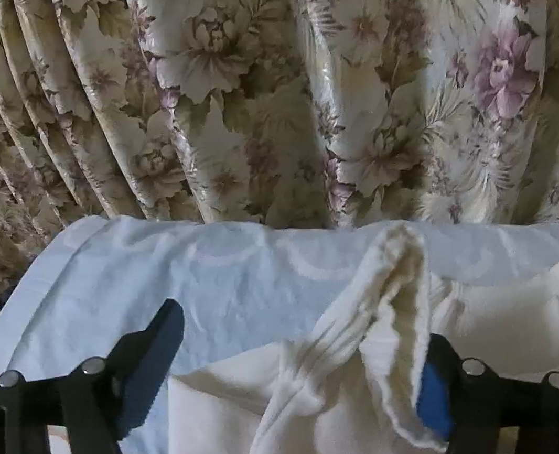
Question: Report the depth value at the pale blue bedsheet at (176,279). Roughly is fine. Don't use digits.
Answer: Twenty-seven centimetres

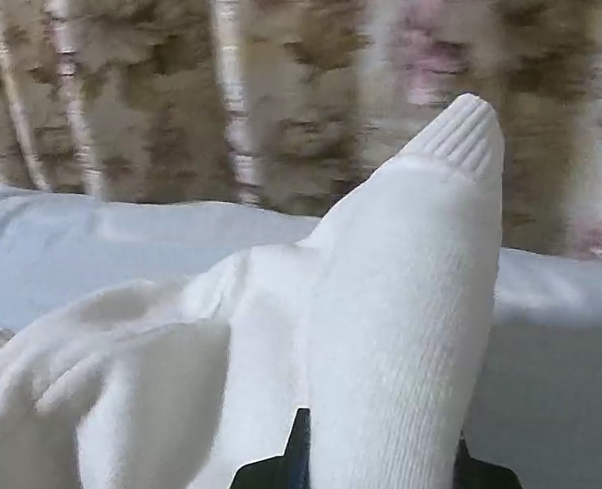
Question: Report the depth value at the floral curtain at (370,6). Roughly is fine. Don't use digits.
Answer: Fifty-one centimetres

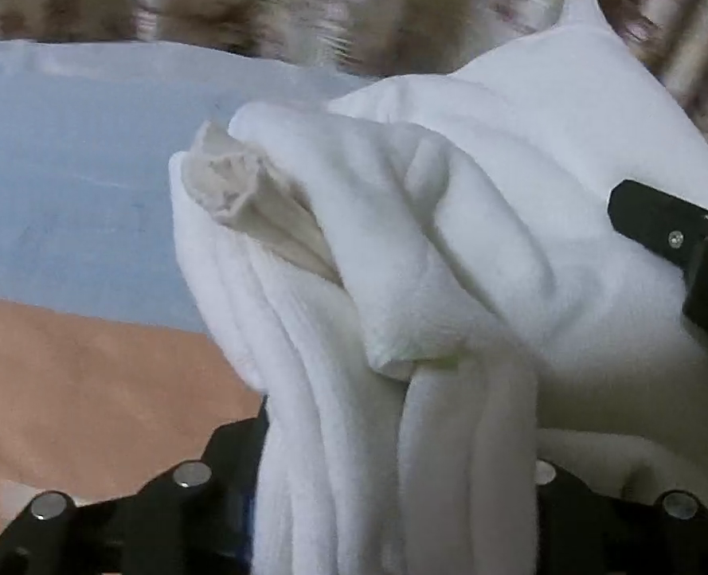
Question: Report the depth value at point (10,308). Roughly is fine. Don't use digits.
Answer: Seventeen centimetres

